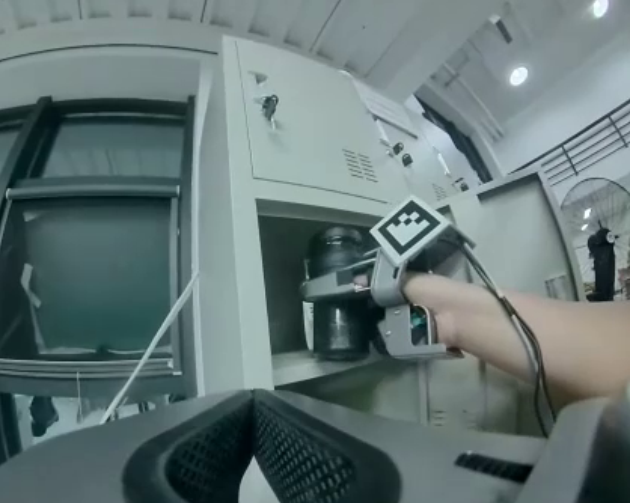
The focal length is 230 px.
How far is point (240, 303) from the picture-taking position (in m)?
0.220

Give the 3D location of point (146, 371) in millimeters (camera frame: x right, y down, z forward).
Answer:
(-648, 477, 661)

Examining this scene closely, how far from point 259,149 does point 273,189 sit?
7.0cm

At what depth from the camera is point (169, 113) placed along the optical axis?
121.8cm

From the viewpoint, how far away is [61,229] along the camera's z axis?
2.216 feet

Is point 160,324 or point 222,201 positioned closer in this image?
point 222,201

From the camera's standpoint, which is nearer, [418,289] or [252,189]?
[418,289]

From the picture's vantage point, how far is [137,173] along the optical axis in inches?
41.10

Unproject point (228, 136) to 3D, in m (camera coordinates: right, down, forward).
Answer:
(-0.115, -0.168, 0.294)

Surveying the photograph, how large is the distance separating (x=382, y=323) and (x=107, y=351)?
112.6cm

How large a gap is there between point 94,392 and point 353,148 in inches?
45.78

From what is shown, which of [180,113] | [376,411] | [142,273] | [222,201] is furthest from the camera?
[180,113]

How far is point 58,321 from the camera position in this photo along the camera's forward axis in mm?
577

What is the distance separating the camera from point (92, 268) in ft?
2.395

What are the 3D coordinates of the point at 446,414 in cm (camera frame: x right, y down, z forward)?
(23.3, 25.4, 31.3)

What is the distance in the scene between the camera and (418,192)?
53.5 centimetres

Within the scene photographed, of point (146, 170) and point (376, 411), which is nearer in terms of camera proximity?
point (376, 411)

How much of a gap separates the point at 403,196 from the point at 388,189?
4.6 cm

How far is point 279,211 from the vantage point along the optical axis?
321 mm

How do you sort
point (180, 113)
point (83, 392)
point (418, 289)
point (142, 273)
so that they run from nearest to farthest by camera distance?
point (418, 289)
point (83, 392)
point (142, 273)
point (180, 113)

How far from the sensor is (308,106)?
1.424 feet

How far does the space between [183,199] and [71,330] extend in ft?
2.742

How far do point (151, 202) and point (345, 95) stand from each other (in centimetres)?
100.9
